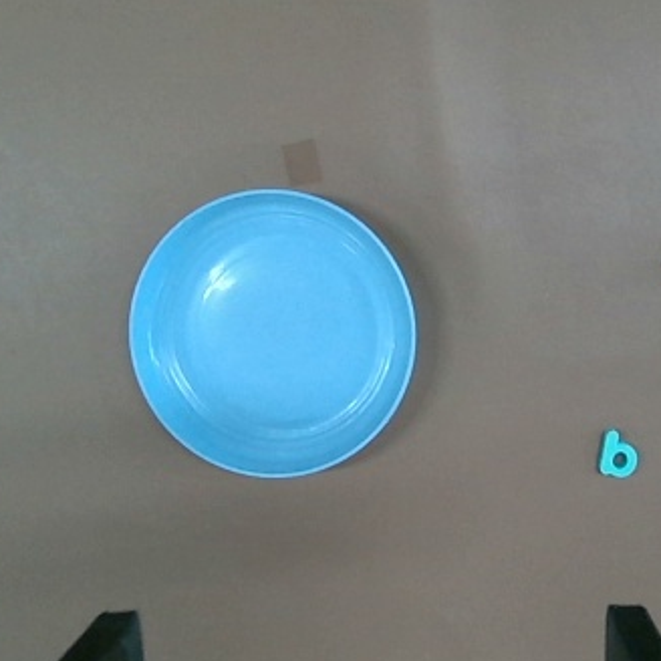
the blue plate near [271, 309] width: 7.7 inches.
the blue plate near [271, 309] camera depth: 21.7 inches.
